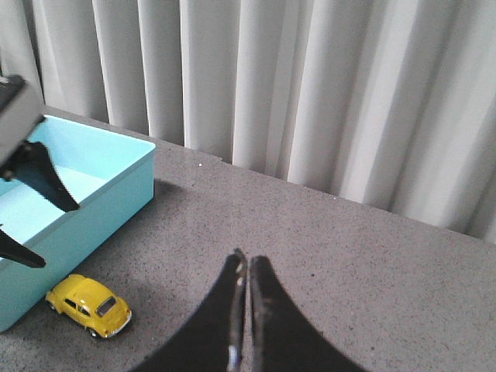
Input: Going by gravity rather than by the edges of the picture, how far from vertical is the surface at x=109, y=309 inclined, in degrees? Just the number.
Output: 59
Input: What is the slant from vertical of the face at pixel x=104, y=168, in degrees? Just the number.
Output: 0
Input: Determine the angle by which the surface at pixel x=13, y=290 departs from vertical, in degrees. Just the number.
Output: 5
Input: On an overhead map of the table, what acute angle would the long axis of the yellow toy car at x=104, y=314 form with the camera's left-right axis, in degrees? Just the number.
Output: 27
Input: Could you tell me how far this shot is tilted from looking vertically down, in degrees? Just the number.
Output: 56
